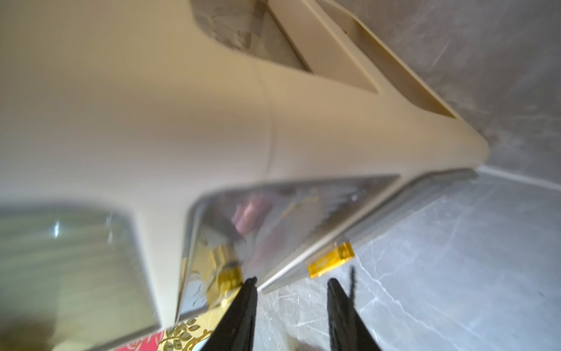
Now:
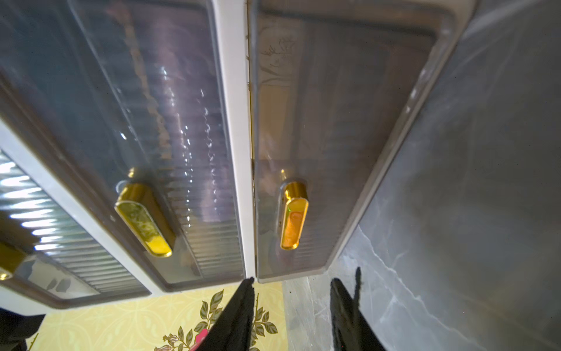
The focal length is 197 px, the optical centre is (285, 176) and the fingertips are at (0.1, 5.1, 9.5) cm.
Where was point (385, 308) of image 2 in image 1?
[366, 303]
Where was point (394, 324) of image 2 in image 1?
[373, 313]
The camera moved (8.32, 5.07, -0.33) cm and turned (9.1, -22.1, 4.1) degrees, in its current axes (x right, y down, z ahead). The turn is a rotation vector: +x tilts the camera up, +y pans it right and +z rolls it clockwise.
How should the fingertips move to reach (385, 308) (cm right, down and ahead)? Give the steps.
Match in image 1: (366, 303)
Lens distortion: small
Without the rotation = (366, 303) rotated by (-9.1, 22.1, -4.1) degrees = (521, 397)
Parallax in x = 521 - 385 = 136 px
Pixels from centre = 521 - 285 = 236 px
Depth = (focal length * move right - pixels from centre * move ahead) / parallax = (197 * 8.32 - 236 * (-0.33)) / 136 = (1639.04 - (-77.88)) / 136 = 1716.92 / 136 = 12.6 cm
Right of the camera: about 6.4 cm
Down from the camera: about 7.9 cm
Offset = (right, down, depth) - fingertips = (6.4, 7.9, 12.6) - (0.1, 5.1, 9.5) = (6.3, 2.8, 3.1) cm
Between the fingers? no
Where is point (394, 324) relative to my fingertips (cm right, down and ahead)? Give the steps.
Match in image 1: (373, 313)
Lens distortion: small
Without the rotation = (373, 313) rotated by (-9.1, 22.1, -4.1) degrees = (540, 419)
Parallax in x = 540 - 394 = 146 px
Pixels from centre = 540 - 285 = 255 px
Depth = (focal length * move right - pixels from centre * move ahead) / parallax = (197 * 8.32 - 255 * (-0.33)) / 146 = (1639.04 - (-84.15)) / 146 = 1723.19 / 146 = 11.8 cm
Right of the camera: about 6.5 cm
Down from the camera: about 8.3 cm
Offset = (right, down, depth) - fingertips = (6.5, 8.3, 11.8) - (0.1, 5.1, 9.5) = (6.4, 3.2, 2.3) cm
Between the fingers? no
